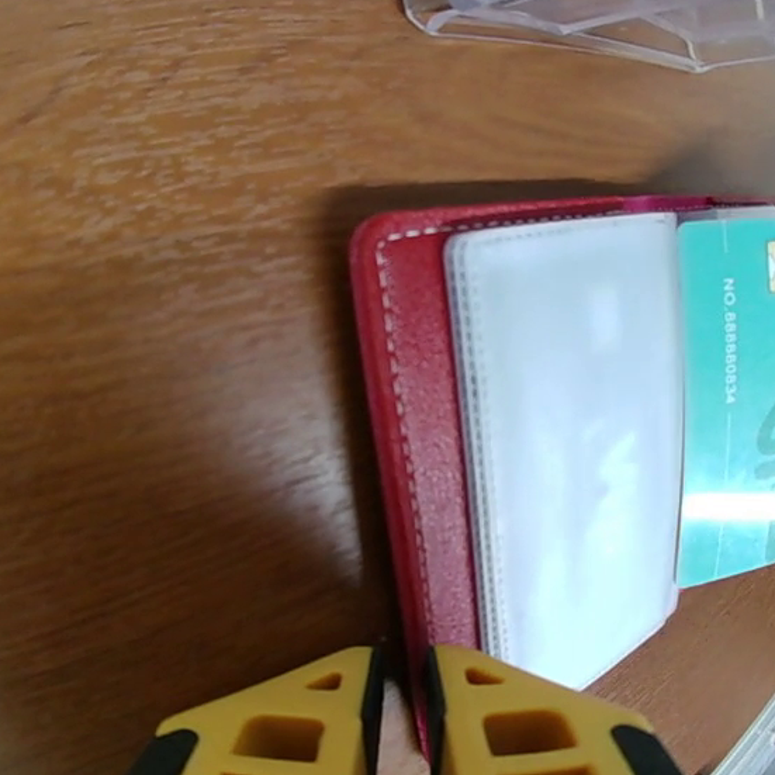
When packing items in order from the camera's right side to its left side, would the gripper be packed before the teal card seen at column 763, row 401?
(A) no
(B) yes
A

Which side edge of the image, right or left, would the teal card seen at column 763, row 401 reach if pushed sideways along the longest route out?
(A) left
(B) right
A

